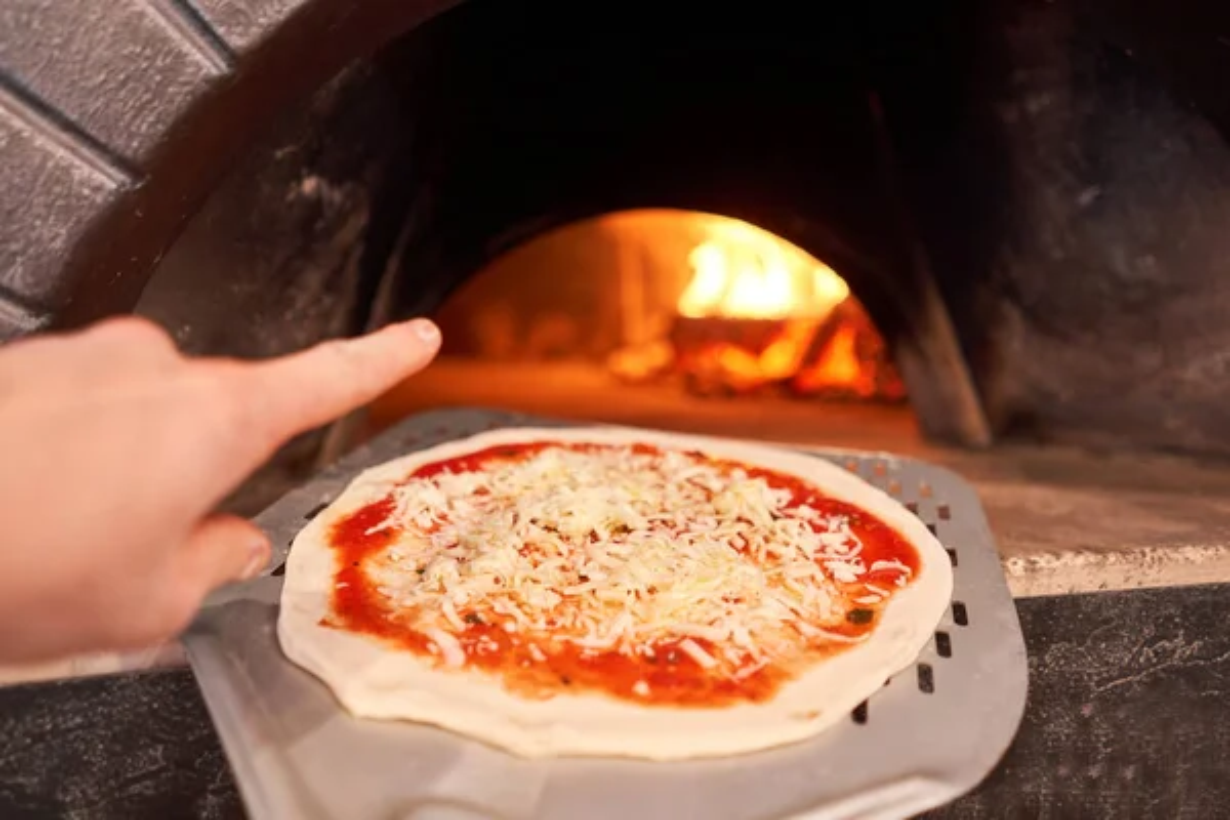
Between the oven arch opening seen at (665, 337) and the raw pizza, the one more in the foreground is the raw pizza.
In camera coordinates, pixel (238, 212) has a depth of 98.6 cm.
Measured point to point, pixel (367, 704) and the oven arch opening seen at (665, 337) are 95.0 cm apart.
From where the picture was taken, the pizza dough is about 69.2 cm away.
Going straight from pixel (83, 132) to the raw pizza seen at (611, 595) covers 32.2 cm.
